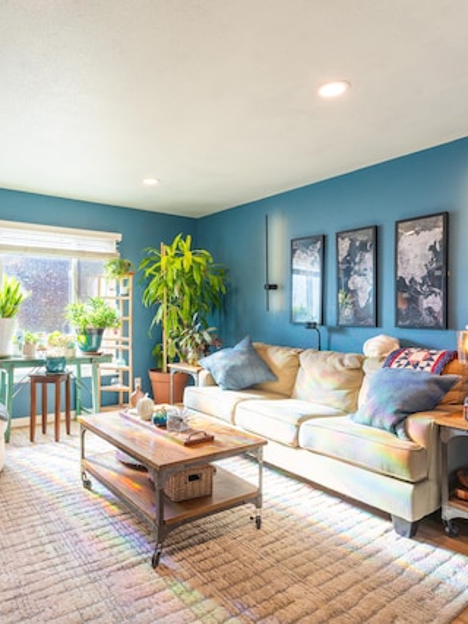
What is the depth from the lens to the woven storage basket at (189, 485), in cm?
236.5
